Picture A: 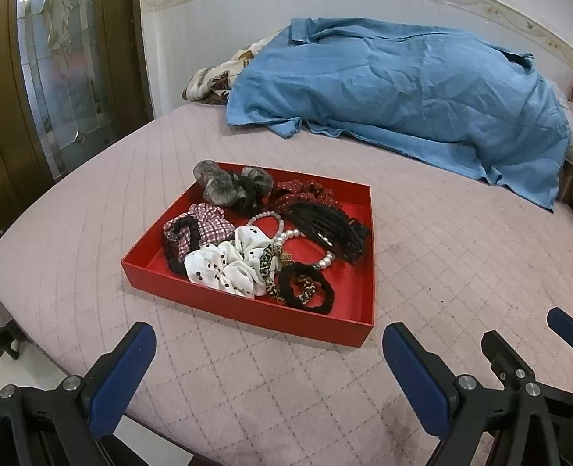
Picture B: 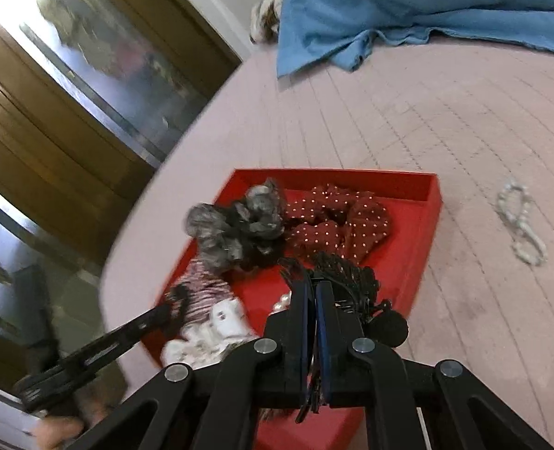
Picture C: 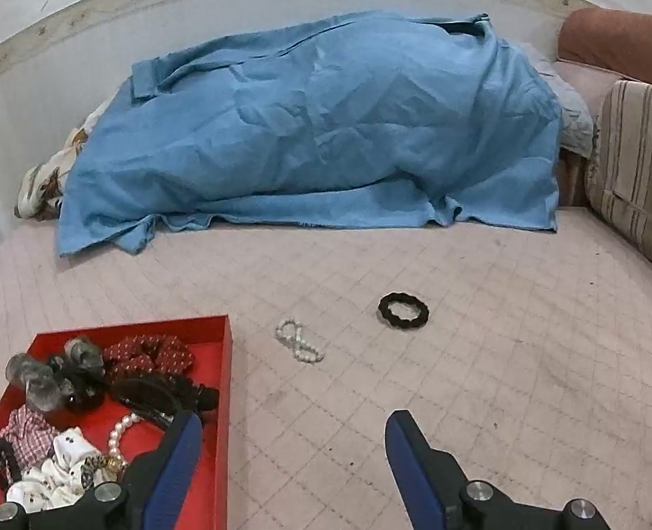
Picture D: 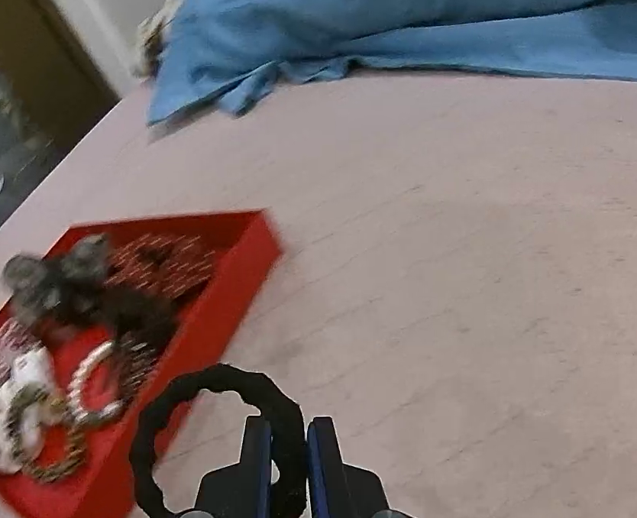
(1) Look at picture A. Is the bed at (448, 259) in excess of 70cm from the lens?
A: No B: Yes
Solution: A
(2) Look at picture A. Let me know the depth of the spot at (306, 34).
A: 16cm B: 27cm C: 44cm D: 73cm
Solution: D
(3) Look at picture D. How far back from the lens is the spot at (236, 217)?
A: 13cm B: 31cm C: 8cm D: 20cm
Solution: B
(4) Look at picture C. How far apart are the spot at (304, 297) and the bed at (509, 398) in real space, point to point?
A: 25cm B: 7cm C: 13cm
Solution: A
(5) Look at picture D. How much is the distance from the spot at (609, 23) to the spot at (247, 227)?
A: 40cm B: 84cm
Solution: A
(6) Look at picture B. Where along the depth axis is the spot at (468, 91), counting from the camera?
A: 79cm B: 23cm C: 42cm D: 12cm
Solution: B
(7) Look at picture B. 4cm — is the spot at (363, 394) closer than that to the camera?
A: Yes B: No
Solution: B
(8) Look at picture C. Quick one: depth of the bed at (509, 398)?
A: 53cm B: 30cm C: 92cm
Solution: B
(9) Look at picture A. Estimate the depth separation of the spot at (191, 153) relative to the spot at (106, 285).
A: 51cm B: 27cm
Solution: B
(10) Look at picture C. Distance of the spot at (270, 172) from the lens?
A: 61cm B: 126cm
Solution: A
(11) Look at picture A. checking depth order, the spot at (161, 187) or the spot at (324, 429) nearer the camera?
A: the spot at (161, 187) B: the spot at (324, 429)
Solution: B
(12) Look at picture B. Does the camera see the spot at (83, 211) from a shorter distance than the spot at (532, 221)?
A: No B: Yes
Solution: A
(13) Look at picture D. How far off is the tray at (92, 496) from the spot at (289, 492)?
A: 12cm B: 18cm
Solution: A
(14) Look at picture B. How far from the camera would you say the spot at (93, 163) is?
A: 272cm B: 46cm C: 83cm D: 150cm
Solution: C
